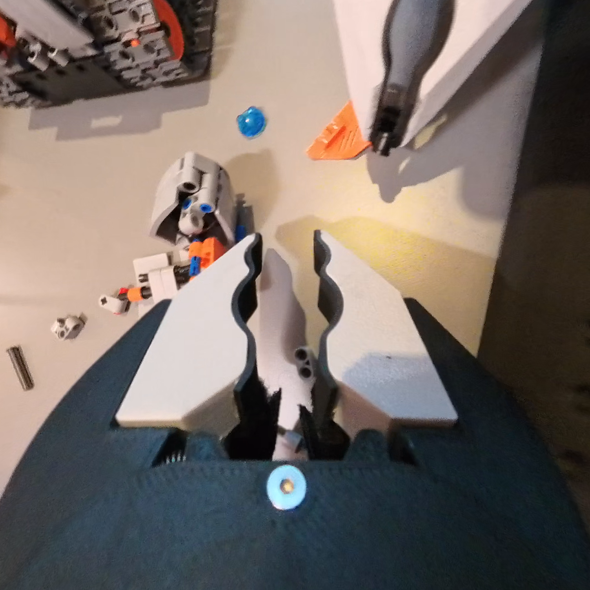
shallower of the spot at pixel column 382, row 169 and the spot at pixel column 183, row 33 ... the spot at pixel column 382, row 169
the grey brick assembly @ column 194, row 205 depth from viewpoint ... 130 mm
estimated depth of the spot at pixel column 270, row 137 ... 166 mm
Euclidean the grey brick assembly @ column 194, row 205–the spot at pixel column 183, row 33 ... 130 mm
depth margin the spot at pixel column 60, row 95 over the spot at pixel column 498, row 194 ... 59 mm
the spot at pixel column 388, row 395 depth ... 70 mm
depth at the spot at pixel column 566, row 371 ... 109 mm
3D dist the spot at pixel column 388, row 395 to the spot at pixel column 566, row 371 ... 81 mm
